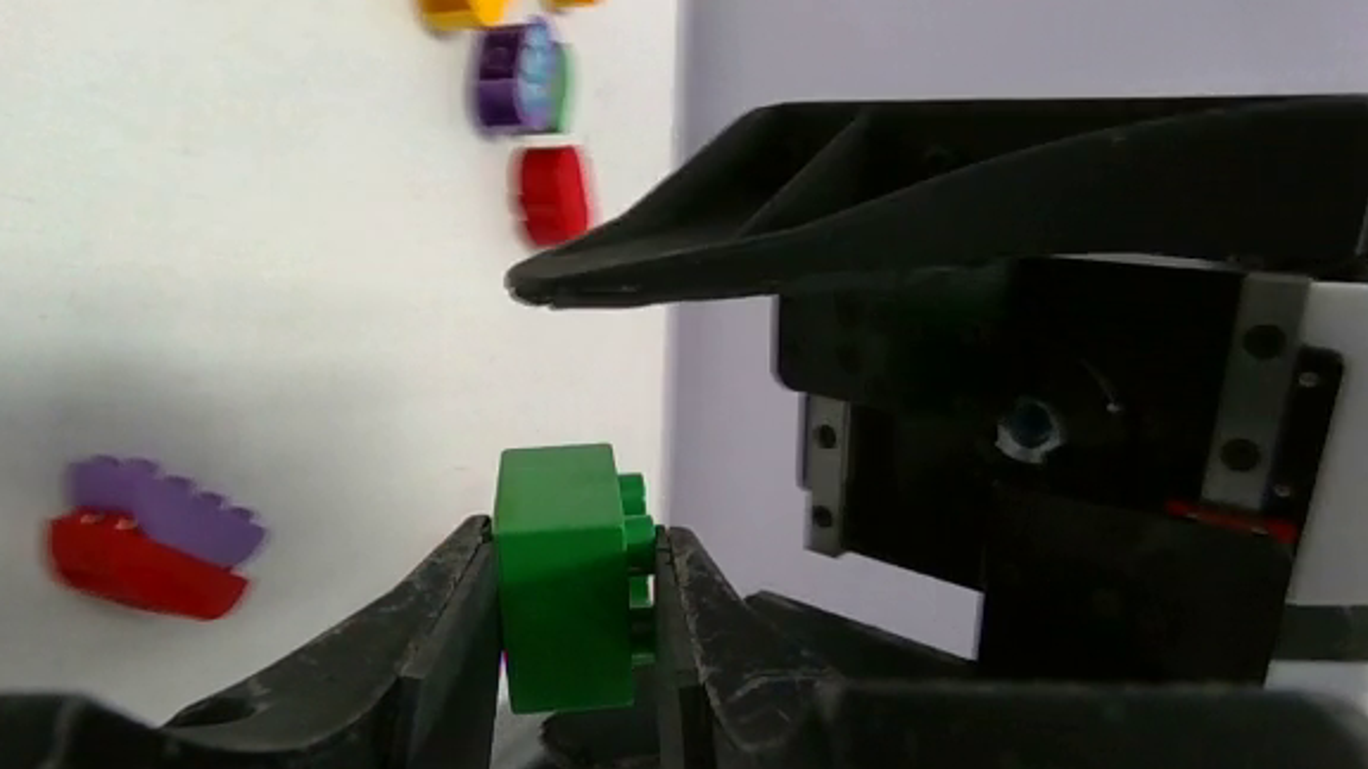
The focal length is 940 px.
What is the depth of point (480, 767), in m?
0.116
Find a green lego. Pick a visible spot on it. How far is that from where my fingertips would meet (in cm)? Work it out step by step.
Where the fingertips would meet: pixel (580, 543), depth ≈ 14.9 cm
Green lego: pixel (568, 575), depth ≈ 13.3 cm
Ahead = object depth − fingertip depth = 13.3 − 14.9 = -1.6 cm
Right of the fingertips ≈ -0.1 cm
Down from the fingertips ≈ 0.3 cm
Distance = √(ahead² + right² + down²) = √((-1.6)² + (-0.1)² + 0.3²) = 1.6 cm
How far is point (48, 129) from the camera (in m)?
0.284
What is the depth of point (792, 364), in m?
0.204
